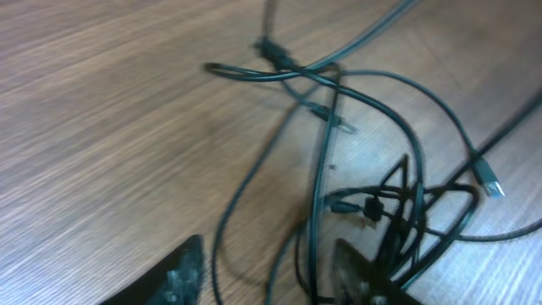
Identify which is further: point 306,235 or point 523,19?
point 523,19

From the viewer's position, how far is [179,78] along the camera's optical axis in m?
0.229

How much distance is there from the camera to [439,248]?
0.778 ft

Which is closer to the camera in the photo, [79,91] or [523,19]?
[79,91]

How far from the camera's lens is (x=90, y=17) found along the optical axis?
22.8 centimetres

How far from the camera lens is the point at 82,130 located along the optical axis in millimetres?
197

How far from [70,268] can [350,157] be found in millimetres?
221

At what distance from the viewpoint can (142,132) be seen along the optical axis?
20.7cm

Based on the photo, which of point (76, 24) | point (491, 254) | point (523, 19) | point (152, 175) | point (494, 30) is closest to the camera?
point (152, 175)

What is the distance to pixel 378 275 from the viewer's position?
67 millimetres

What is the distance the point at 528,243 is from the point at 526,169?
82 mm

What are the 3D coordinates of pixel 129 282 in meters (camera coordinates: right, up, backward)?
(-0.091, -0.083, -0.174)

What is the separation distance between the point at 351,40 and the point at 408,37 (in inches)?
3.11

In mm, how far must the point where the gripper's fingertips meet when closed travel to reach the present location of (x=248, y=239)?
111

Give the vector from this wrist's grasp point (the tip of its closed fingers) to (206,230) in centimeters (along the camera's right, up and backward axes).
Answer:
(-4.6, -2.2, -10.0)

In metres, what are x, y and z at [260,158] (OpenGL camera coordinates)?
(-0.009, -0.005, -0.224)

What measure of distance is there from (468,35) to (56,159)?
0.461 m

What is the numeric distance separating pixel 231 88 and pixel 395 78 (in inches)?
6.92

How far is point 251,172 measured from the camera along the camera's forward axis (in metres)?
0.218

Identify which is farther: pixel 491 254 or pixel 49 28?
pixel 491 254

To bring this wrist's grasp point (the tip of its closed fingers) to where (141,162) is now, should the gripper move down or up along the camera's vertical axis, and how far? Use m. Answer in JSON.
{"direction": "up", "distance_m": 0.027}

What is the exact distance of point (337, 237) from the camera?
21.8cm

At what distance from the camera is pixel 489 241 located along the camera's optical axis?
252mm

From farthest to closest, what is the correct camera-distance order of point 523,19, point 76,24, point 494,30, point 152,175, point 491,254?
point 523,19 → point 494,30 → point 491,254 → point 76,24 → point 152,175

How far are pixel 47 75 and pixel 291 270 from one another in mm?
233

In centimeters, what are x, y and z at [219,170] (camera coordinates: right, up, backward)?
(-4.0, -1.3, -21.2)

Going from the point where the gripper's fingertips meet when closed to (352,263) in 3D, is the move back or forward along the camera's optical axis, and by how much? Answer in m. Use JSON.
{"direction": "back", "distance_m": 0.022}
